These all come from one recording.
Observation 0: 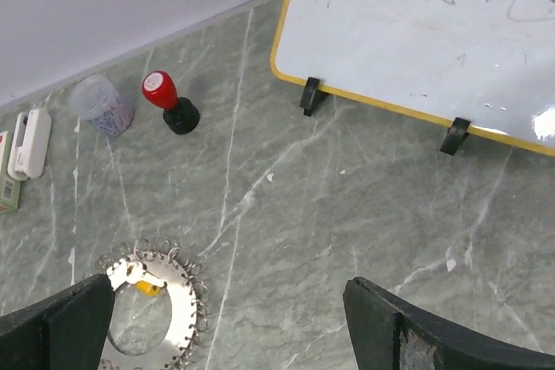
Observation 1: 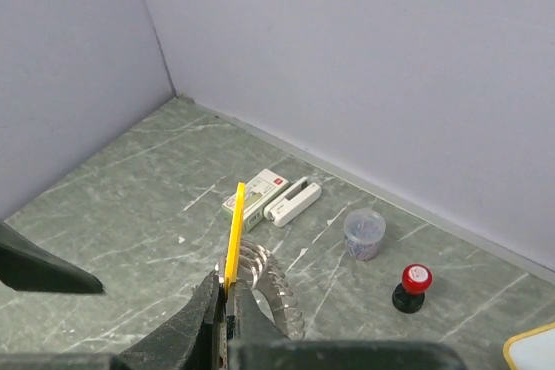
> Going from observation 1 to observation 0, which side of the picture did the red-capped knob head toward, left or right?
left
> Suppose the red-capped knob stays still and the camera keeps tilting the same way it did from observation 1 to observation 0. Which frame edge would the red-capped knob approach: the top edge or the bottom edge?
the top edge
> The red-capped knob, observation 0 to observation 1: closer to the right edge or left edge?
right edge
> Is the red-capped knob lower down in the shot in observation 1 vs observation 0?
yes
